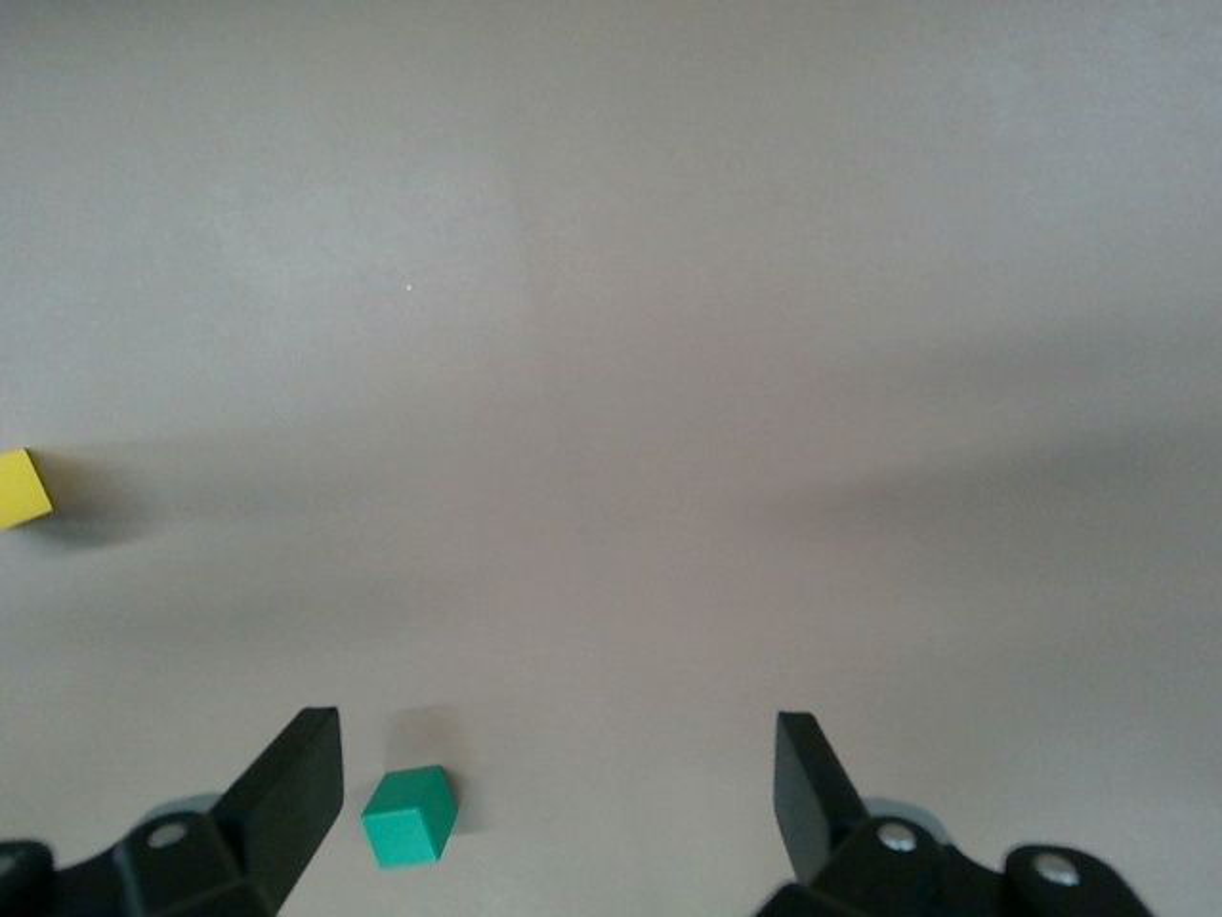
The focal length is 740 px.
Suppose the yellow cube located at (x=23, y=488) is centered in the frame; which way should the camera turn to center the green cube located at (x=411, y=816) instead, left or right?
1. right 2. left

1.

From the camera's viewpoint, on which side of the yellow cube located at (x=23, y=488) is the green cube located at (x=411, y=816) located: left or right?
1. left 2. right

2.

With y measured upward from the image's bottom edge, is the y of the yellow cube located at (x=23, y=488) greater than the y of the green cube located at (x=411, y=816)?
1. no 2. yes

2.

